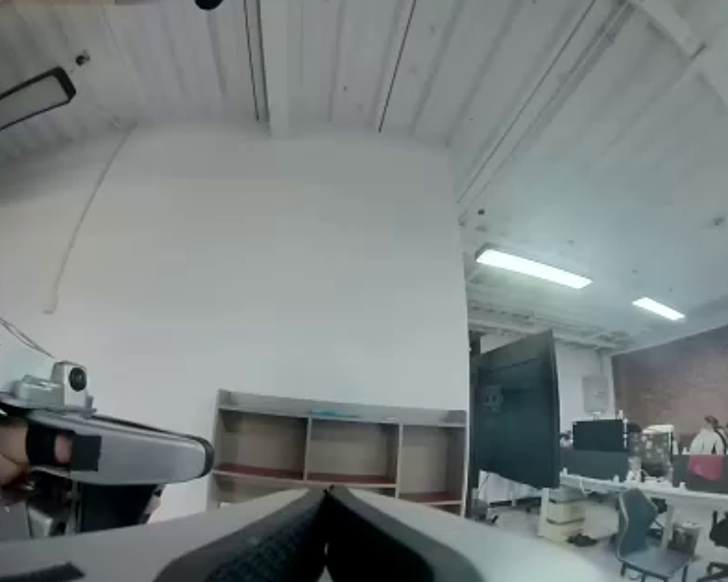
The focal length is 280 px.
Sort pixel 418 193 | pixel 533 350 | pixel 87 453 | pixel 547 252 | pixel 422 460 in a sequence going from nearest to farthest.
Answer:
1. pixel 87 453
2. pixel 422 460
3. pixel 533 350
4. pixel 418 193
5. pixel 547 252

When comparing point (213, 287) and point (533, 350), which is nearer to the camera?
point (213, 287)

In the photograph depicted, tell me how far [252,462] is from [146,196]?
4.585ft

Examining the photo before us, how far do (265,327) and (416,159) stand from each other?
1308mm

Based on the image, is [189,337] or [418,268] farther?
[418,268]

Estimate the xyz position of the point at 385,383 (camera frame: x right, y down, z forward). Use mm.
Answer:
(87, 357, 1043)

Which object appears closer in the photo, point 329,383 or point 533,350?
point 329,383

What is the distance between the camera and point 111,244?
3.502 ft

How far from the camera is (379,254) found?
129.4 centimetres

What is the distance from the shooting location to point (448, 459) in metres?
0.95

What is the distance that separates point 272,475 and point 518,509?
424.9cm

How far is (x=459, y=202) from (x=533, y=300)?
6.535 feet

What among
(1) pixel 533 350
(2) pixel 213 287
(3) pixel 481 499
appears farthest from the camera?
(3) pixel 481 499

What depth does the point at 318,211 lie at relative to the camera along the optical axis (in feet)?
4.38

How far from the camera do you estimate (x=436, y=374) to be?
1.10 meters

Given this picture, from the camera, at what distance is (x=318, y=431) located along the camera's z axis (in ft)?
3.01

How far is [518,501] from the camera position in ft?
10.56

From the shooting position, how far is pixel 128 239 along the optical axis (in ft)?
3.59

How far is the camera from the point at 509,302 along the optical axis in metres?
3.41

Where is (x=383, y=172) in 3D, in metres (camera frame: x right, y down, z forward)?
(0.110, -0.652, 1.539)

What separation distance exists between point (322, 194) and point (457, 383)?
1083mm

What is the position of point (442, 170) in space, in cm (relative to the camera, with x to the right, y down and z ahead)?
(46.7, -72.5, 165.5)

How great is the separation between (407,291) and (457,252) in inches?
14.78
